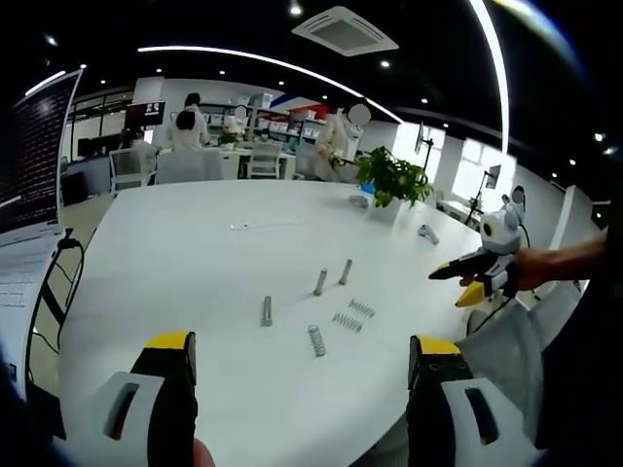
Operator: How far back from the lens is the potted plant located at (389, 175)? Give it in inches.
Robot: That's 32.2 in.
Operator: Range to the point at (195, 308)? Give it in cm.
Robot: It's 29.3 cm away.
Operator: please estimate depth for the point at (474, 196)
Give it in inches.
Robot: 149.7 in from the camera.
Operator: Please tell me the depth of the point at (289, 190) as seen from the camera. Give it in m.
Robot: Approximately 1.084 m.
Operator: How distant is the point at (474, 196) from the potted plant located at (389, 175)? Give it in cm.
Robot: Just about 496.2 cm.
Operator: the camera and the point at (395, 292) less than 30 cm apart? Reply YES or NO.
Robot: NO
